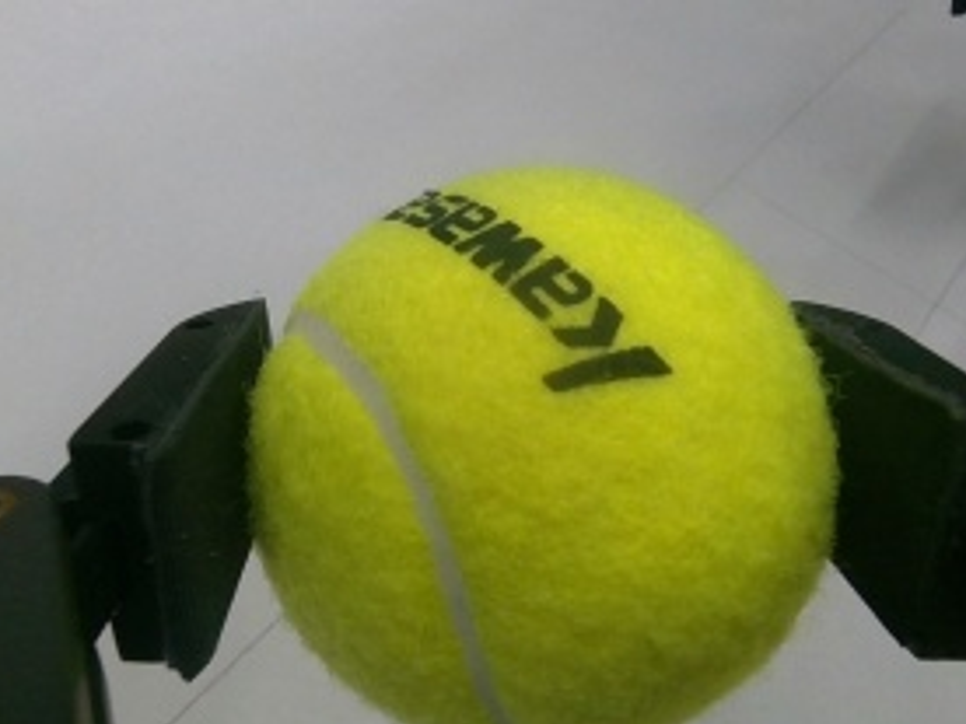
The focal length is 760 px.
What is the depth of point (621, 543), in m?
0.073
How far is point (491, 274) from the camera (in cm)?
8.1
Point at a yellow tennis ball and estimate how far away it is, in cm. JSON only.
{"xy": [544, 445], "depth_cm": 7.4}
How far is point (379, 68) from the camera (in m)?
0.322
